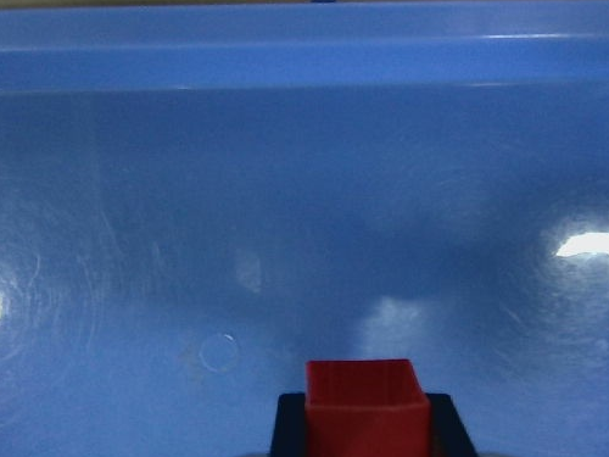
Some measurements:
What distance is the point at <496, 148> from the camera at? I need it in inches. 8.8 inches.
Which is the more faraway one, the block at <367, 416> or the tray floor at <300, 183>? The tray floor.
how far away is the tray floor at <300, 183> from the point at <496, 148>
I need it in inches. 3.2 inches.
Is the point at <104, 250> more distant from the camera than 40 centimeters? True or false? False.
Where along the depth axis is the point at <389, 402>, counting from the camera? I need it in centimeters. 15.1 centimeters.
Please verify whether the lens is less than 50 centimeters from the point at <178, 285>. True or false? True.
